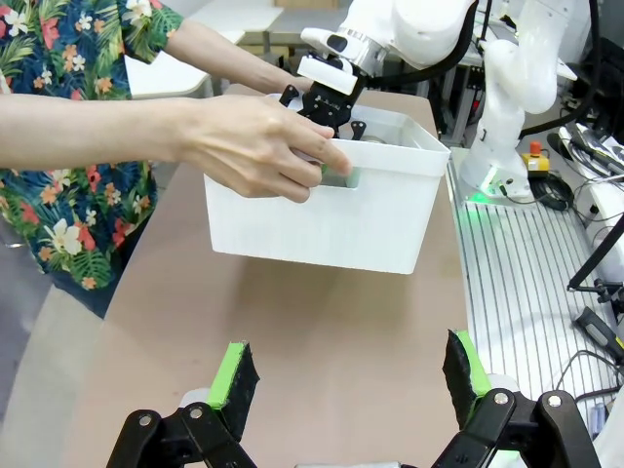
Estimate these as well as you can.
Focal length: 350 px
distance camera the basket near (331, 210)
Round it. 39 cm
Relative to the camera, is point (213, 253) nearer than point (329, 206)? no
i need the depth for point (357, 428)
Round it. 43 cm
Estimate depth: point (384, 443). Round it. 42 cm
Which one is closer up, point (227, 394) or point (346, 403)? point (227, 394)
